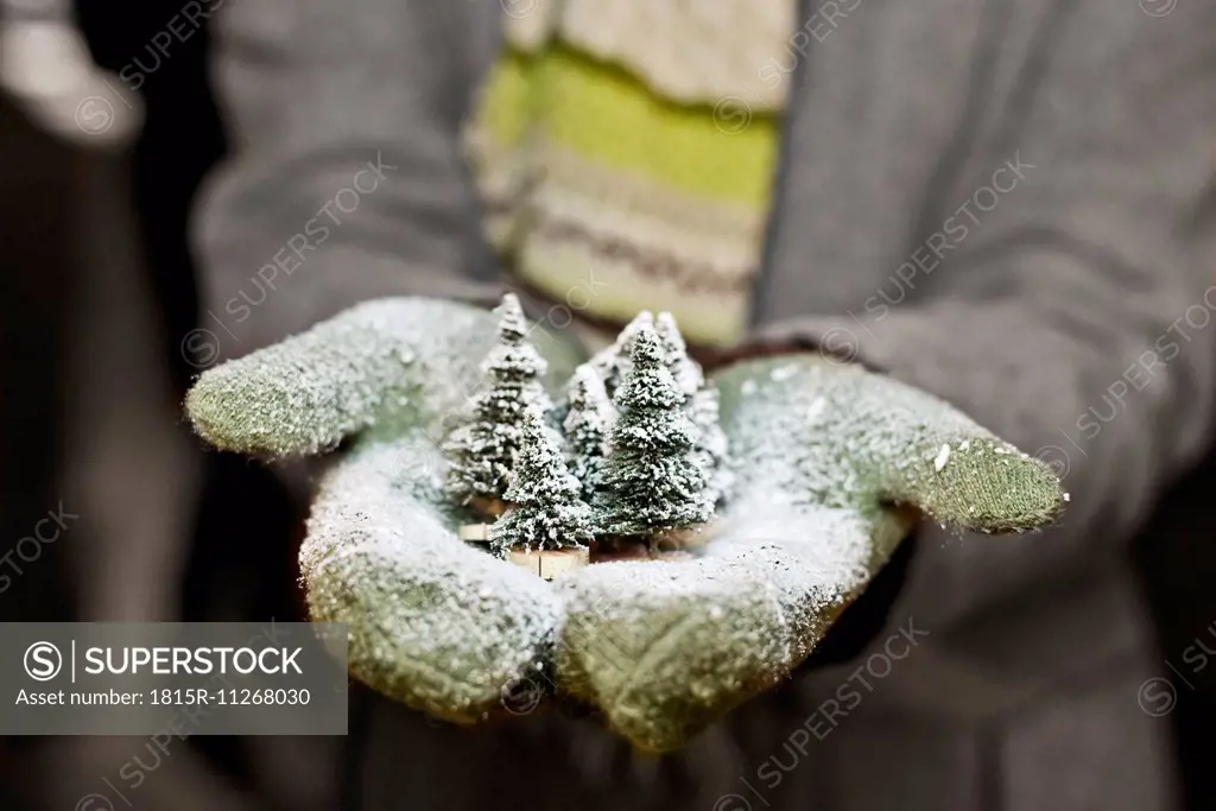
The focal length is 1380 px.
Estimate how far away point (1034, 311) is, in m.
0.61
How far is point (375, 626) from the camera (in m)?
0.40
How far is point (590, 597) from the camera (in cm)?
40.3
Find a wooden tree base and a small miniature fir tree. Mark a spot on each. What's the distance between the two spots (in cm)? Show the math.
Wooden tree base: pixel (550, 561), depth ≈ 44.0 cm
Small miniature fir tree: pixel (495, 412), depth ≈ 46.2 cm
Offset across the image ≈ 5.1 cm
Depth offset = 46.2 - 44.0 = 2.2 cm
Distance = sqrt(offset across the image^2 + depth offset^2) = sqrt(5.1^2 + 2.2^2) = 5.6 cm
